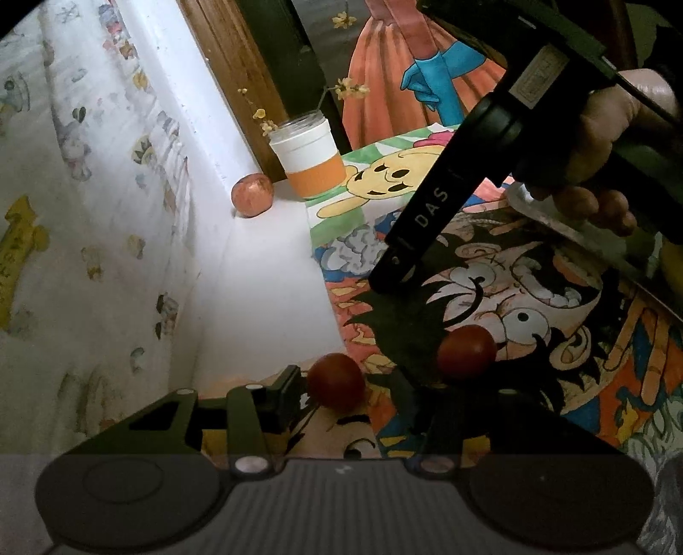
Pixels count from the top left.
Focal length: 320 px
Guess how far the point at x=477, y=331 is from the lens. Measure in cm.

Roughly 15.2 cm.

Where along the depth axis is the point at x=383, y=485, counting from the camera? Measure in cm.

Close to 5.4 cm.

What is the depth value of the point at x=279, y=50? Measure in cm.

It's 52.3 cm away.

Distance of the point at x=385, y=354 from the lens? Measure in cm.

Its depth is about 19.2 cm.

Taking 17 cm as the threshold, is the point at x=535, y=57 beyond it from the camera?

no

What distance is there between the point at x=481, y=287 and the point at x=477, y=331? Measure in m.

Somewhere around 0.063 m.

